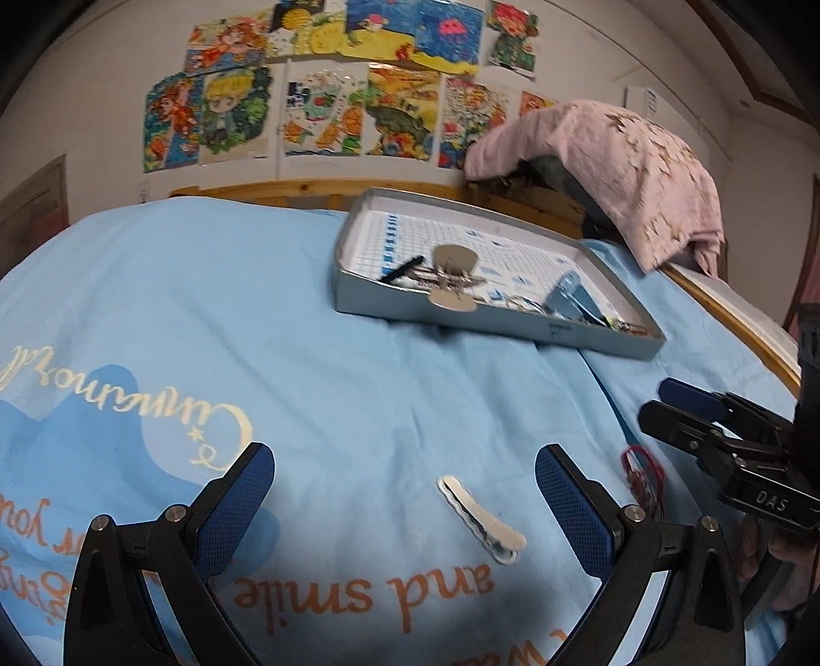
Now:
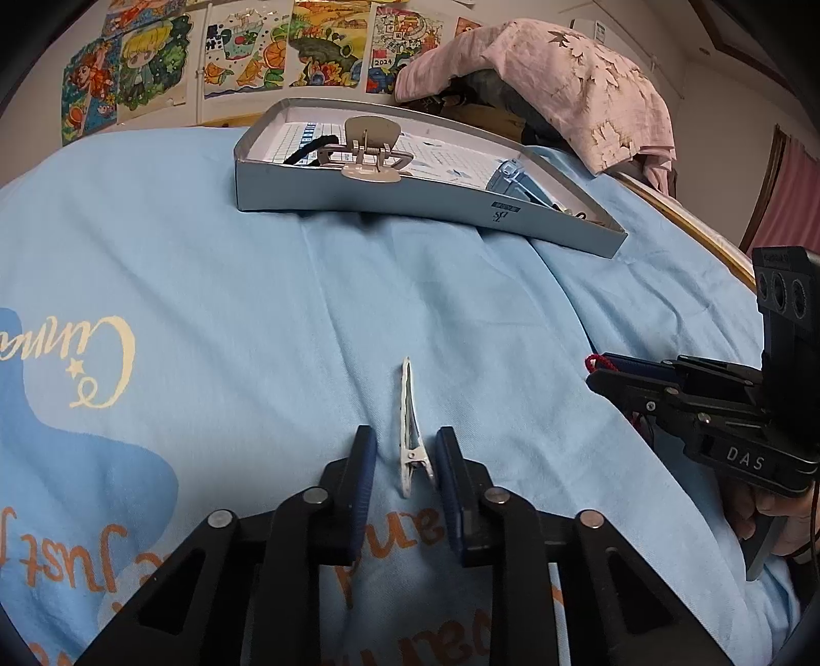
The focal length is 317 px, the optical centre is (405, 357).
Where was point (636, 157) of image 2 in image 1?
[686, 245]
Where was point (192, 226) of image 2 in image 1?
[295, 318]
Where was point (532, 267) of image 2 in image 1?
[579, 378]
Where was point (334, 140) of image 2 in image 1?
[422, 261]
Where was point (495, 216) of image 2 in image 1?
[551, 334]
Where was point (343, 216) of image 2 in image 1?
[424, 328]
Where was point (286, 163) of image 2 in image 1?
[382, 280]
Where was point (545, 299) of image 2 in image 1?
[585, 411]
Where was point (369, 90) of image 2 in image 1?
[441, 164]
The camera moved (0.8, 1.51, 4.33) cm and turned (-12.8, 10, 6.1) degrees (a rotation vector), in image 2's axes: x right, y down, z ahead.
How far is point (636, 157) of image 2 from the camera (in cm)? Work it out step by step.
Match in image 1: (686, 245)
Lens distortion: too large to triangulate
Depth ≈ 49.2 cm
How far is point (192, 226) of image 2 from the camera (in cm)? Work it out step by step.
Match in image 1: (295, 318)
Lens distortion: too large to triangulate
Depth ≈ 14.5 cm
